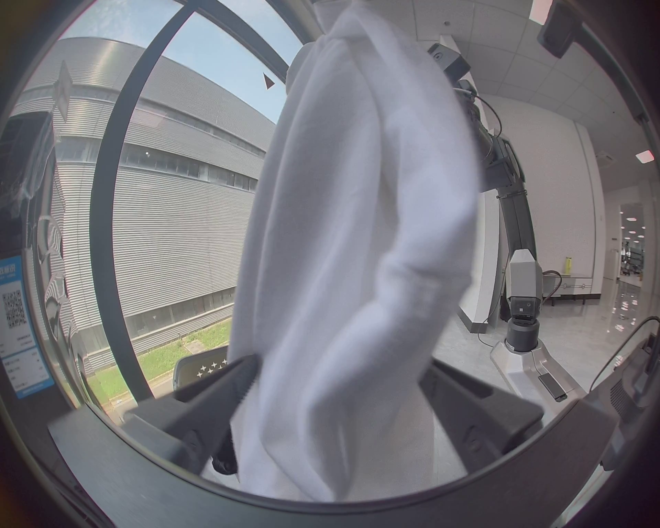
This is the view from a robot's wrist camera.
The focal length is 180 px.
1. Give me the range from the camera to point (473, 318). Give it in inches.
46.5 in
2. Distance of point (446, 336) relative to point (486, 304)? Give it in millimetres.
428 mm
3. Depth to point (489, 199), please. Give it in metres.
1.017 m
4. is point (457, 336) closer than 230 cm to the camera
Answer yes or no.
yes
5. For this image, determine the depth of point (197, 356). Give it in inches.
18.6 in
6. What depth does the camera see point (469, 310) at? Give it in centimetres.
129.2 cm
